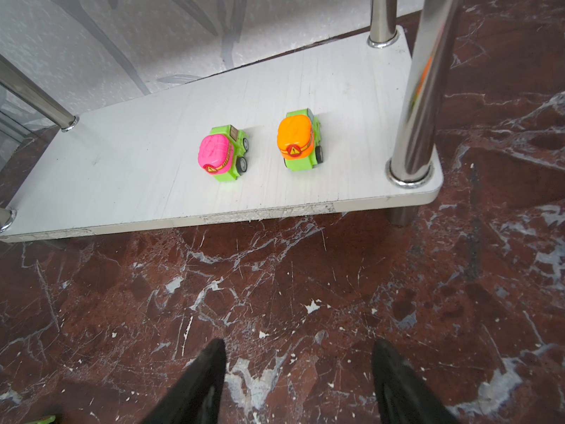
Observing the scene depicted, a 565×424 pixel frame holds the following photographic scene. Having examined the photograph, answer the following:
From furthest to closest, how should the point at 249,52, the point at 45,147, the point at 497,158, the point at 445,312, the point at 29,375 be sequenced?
the point at 45,147 > the point at 249,52 > the point at 29,375 > the point at 497,158 > the point at 445,312

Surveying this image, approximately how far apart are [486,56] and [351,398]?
0.369 m

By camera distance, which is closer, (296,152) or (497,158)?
(296,152)

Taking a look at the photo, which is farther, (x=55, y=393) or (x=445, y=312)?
(x=55, y=393)

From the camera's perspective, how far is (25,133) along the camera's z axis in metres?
0.650

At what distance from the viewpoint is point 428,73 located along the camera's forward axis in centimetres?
11.3

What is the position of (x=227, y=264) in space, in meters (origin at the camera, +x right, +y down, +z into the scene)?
(-0.059, 0.053, 0.261)

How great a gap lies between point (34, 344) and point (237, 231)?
0.898 ft

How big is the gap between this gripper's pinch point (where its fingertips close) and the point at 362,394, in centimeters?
12.0

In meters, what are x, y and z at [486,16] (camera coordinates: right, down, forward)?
(0.268, -0.239, 0.301)

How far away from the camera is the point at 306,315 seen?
0.687 ft

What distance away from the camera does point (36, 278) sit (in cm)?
35.3

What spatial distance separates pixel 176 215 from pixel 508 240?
27.9cm

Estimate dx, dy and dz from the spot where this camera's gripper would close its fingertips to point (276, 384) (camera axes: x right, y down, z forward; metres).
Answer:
(-0.008, 0.079, 0.099)

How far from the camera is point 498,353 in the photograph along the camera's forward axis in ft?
0.511

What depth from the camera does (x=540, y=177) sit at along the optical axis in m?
0.195

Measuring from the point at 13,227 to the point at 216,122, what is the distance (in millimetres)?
279

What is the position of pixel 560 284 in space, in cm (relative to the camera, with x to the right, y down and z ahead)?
(19.9, 4.9, 16.0)

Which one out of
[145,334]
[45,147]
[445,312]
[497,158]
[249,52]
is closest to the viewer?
[445,312]

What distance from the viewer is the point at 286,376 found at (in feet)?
0.634

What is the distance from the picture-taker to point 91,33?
456 mm

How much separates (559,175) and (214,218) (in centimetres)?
29.7

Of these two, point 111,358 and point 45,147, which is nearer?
point 111,358

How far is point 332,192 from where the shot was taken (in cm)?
17.7

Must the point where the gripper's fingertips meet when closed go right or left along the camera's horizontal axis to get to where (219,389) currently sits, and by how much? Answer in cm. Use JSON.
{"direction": "left", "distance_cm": 2.7}

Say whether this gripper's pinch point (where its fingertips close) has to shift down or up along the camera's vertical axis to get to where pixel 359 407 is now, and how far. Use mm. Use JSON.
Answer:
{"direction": "down", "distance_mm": 80}

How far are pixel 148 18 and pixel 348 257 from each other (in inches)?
19.74
